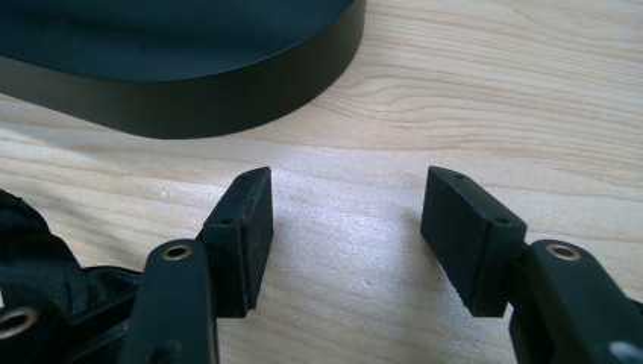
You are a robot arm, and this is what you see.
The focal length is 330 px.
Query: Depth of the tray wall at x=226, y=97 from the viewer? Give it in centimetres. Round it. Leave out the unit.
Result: 11
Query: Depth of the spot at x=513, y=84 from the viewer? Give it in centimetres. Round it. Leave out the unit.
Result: 14
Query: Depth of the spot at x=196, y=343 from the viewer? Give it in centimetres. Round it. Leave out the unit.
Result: 5
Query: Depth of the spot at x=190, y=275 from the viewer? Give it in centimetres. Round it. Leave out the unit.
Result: 6
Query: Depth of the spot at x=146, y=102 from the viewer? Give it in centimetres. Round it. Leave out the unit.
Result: 11
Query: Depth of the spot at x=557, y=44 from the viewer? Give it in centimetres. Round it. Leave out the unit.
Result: 15
